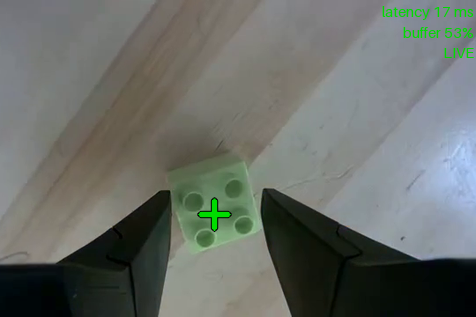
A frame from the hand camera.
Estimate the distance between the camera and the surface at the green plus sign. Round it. ~11 cm
